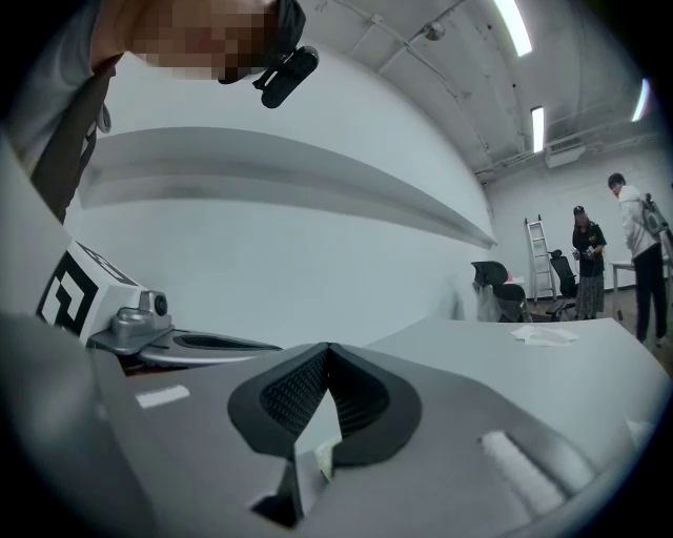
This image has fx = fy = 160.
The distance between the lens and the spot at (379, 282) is 71.7 centimeters.
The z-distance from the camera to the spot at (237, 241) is 44.8 centimeters.
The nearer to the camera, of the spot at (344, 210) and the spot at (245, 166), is the spot at (245, 166).
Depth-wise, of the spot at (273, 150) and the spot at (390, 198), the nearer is the spot at (273, 150).
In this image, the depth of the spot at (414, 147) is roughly 86.0 centimeters.
